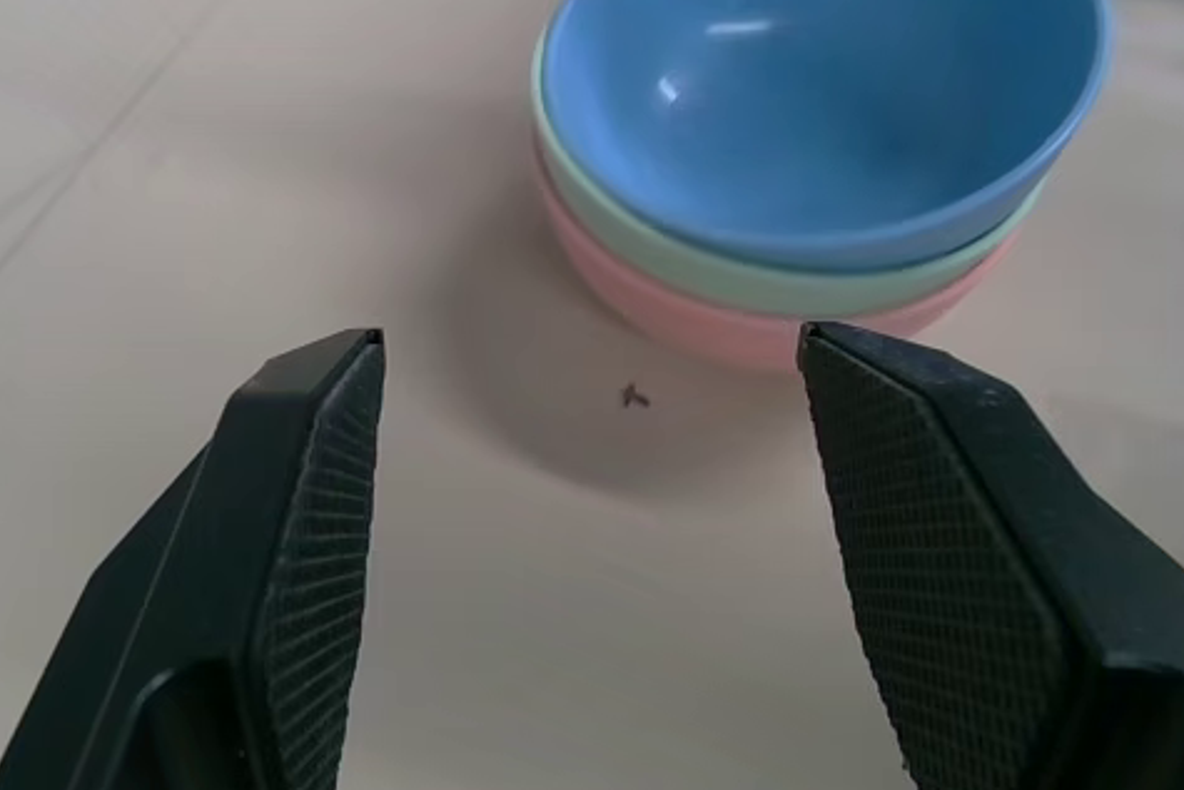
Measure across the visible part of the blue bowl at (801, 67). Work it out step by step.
Physical size ≈ 13.2 cm
Endpoints: (544, 67), (1105, 67)
Apparent size = 1105 − 544 = 561 px
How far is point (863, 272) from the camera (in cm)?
21.8
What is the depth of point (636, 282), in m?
0.241
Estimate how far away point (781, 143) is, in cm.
29.6
